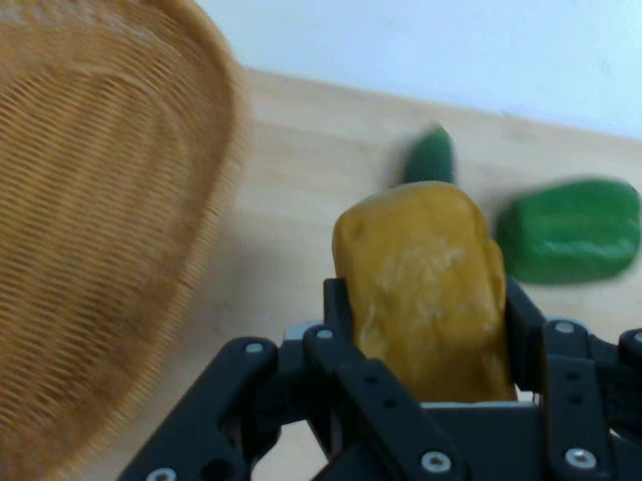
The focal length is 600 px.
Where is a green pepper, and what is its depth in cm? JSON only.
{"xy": [572, 229], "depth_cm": 39.2}
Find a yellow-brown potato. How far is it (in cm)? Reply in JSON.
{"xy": [426, 281], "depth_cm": 16.9}
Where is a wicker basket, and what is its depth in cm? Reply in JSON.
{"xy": [100, 219], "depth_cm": 40.0}
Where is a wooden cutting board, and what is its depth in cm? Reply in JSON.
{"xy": [291, 200], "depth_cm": 44.4}
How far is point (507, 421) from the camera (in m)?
0.115
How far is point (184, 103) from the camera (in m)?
0.414
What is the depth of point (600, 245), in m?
0.391
